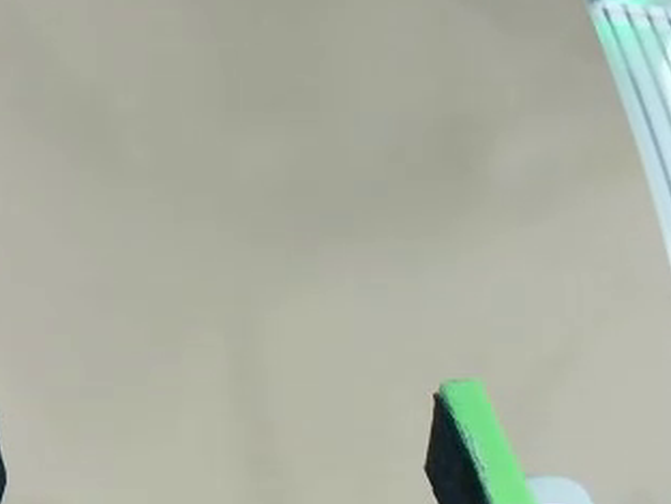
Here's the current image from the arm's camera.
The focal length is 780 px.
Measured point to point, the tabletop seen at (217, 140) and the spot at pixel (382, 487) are 0.22m apart.
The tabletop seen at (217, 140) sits 0.45m from the camera.
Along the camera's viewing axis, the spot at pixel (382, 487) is 0.37m out.
